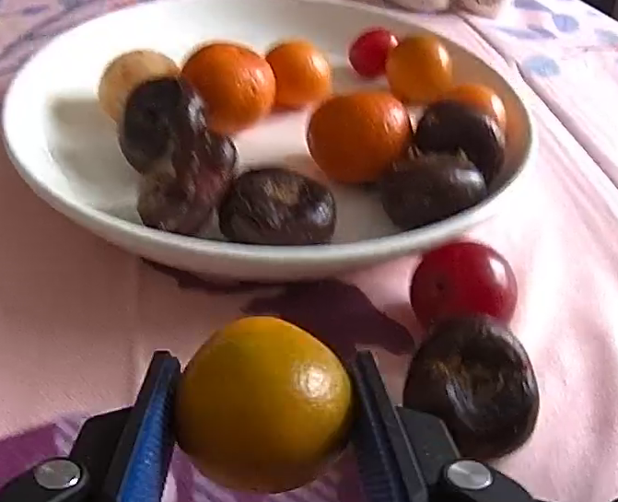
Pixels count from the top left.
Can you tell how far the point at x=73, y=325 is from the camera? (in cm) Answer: 18.8
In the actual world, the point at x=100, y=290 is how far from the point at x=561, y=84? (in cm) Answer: 33.3
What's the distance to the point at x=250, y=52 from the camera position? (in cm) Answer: 25.5
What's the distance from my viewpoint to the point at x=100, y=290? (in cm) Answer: 20.0
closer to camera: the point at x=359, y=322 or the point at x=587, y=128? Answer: point at x=359, y=322
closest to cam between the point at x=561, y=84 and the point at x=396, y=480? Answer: point at x=396, y=480
